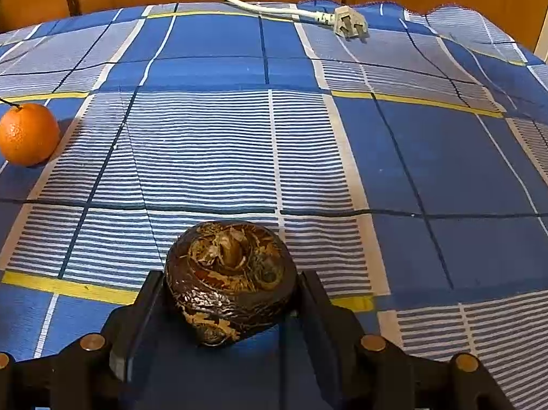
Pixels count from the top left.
[request] After turning the picture upside down, would the plug end up nearer the bottom edge than the orange @ (27, 132)?
[reply] yes
[request] Using a depth slice that isolates whichever of the orange @ (27, 132) and the plug is nearer, would the slice exclude the plug?
[reply] yes
[request] If the image were mirrored left-to-right, which side would the dark wrinkled fruit @ (231, 272) be on relative to the plug, right or left?
[reply] right
[request] Suppose the arm on whichever side of the frame is closer handles the orange @ (27, 132). Is that the right-side arm?
[reply] no
[request] If you cropped rows off the top of the photo one at a time, which of the orange @ (27, 132) or the plug would disappear first?
[reply] the plug
[request] Suppose the orange @ (27, 132) is dragged straight away from the plug. Which way does it move in the camera's view, left or right?
[reply] left
